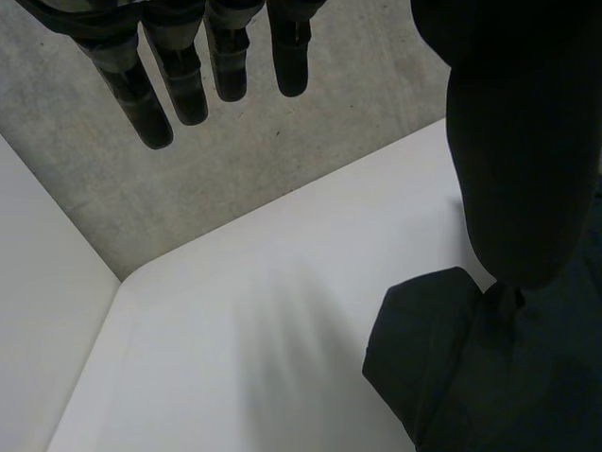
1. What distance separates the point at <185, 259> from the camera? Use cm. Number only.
59.3
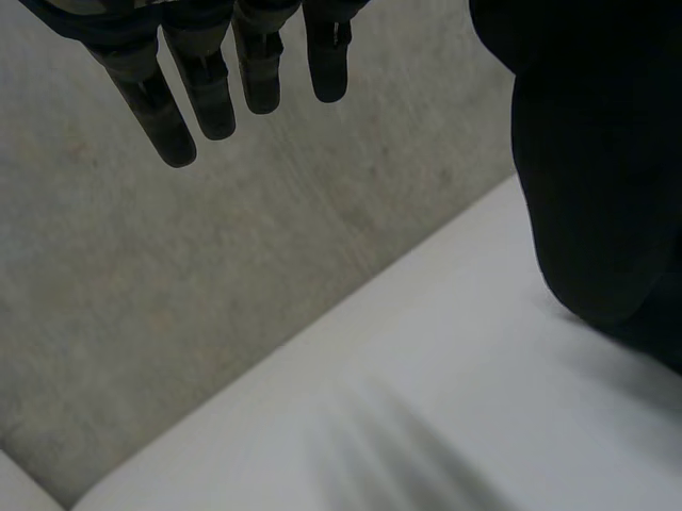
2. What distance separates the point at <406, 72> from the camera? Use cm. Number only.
69.6
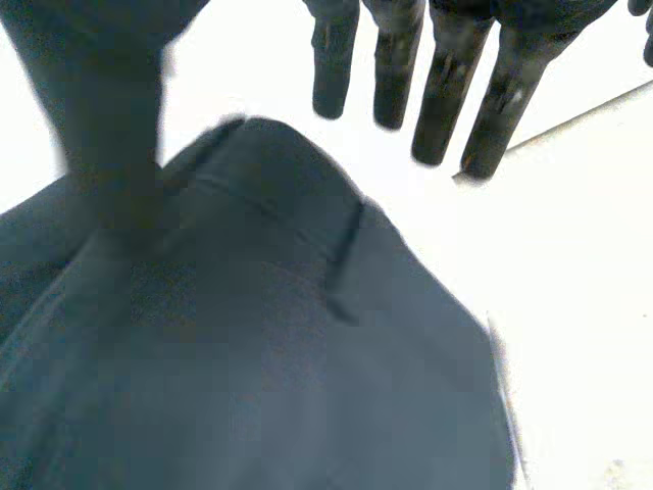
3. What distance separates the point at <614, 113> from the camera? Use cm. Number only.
73.2
